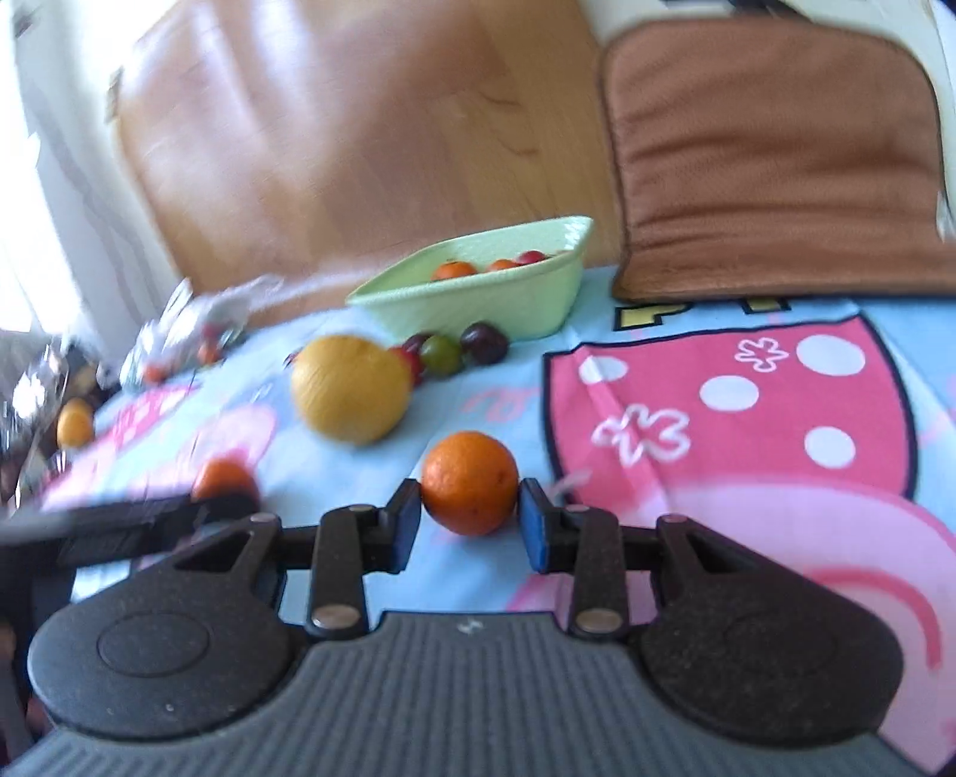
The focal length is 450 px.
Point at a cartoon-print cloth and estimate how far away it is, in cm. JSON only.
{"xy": [794, 424], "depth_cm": 14.7}
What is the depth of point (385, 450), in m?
0.23
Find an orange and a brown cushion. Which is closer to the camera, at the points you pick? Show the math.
Orange: pixel (469, 473), depth ≈ 13.1 cm
Brown cushion: pixel (778, 160), depth ≈ 28.7 cm
Depths: 13.1 < 28.7
Answer: orange
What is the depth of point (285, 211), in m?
0.52
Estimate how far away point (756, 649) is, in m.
0.04
